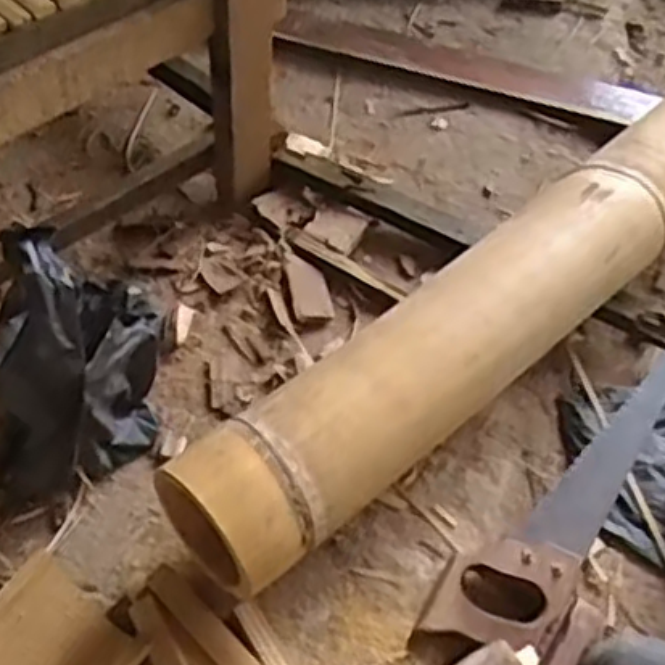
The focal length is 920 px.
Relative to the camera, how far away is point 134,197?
955mm

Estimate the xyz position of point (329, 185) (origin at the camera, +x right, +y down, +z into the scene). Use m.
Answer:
(-0.004, -0.167, 1.049)

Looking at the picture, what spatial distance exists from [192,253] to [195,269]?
20 mm

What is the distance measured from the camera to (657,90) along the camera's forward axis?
1248mm

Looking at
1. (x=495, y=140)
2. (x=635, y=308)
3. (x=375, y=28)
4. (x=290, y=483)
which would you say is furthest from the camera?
(x=375, y=28)

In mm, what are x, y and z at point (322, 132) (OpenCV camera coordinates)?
(-12, -260, 1193)

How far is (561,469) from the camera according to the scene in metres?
0.910

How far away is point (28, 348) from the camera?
657 mm

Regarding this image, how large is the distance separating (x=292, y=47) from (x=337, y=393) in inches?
25.74

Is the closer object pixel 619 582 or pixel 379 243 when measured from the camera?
pixel 619 582

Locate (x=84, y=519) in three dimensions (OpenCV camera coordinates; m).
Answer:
(-0.219, 0.165, 0.810)

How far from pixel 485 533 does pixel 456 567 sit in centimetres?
5.5

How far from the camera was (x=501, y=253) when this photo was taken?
0.842m

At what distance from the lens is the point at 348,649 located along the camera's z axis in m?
0.754

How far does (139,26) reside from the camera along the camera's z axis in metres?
0.810

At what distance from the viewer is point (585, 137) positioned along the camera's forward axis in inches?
45.34

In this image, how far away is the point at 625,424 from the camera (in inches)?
36.67

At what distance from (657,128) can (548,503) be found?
0.406 m

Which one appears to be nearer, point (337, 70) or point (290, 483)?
point (290, 483)

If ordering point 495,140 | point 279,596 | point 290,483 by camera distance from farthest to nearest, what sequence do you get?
point 495,140
point 279,596
point 290,483

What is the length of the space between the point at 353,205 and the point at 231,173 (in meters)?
0.144

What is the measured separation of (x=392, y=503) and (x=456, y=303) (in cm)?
18.6

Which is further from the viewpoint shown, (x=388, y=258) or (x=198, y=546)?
(x=388, y=258)
